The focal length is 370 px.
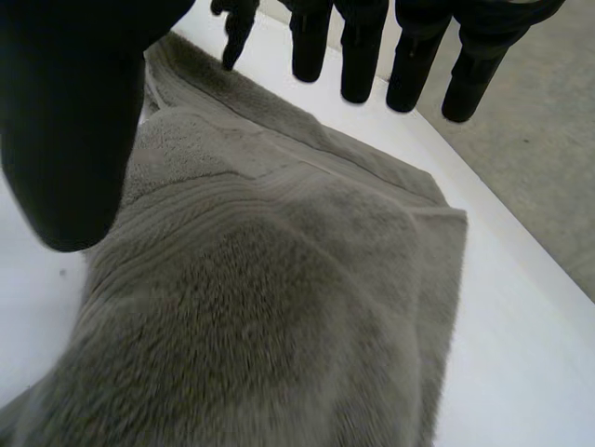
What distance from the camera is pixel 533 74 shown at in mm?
647

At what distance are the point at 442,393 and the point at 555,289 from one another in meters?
0.365

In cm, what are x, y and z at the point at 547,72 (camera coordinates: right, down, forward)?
(43.9, -25.7, 63.0)

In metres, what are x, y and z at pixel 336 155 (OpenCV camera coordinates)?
(0.045, -0.070, 0.395)

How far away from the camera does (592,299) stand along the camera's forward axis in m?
0.550

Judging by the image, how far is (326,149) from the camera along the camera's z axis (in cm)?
39.1

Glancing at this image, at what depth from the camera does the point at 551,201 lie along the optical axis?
607 mm

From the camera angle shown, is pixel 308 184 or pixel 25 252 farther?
pixel 308 184

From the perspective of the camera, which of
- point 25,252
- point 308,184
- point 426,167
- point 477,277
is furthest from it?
point 426,167

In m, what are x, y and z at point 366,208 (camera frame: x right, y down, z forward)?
(0.059, -0.010, 0.300)

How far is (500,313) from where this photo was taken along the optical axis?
0.346 metres

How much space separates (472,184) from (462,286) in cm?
35.1

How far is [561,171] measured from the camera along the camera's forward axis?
1.967ft

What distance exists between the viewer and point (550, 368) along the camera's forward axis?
32.6cm

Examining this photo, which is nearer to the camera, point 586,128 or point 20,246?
point 20,246

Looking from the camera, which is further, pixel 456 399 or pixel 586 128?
pixel 586 128

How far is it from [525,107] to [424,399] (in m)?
0.630

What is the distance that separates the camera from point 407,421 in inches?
7.53

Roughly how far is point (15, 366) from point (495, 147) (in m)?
0.760

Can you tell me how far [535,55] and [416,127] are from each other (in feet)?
0.770

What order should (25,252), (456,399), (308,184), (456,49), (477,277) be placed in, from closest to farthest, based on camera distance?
(25,252) → (456,399) → (308,184) → (477,277) → (456,49)

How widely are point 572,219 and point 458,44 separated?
425 mm

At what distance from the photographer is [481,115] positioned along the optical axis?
0.715m
